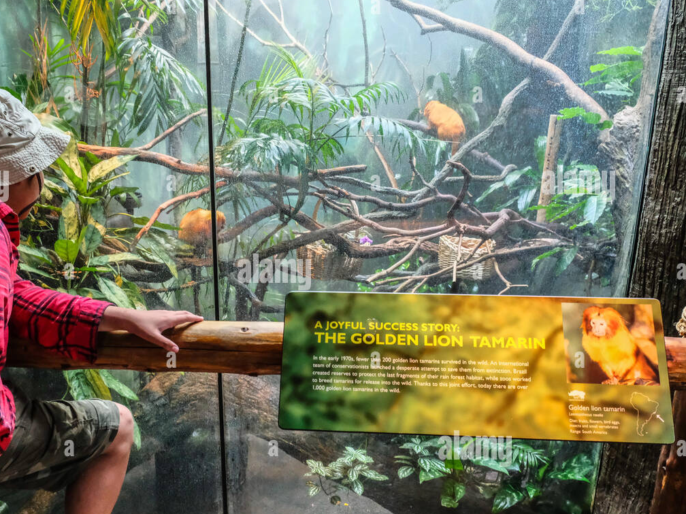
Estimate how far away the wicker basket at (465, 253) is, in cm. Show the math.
Opposite edges: (438, 259), (493, 259)
True size ≈ 22.6 cm
Size in the image = 493 - 438 = 55 px
Focal length ≈ 530 px
Distance from the camera = focal length * true size / size in the image = 530 * 22.6 / 55 = 217.8 cm
